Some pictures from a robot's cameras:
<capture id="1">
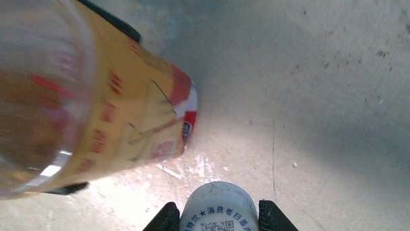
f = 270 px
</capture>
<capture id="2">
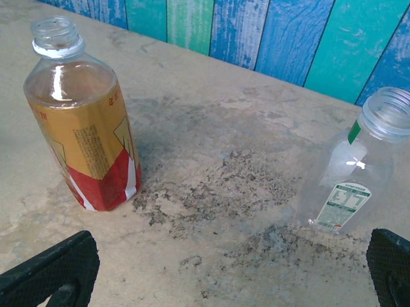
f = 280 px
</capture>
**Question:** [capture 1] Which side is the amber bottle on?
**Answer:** Left

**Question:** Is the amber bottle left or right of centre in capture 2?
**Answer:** Left

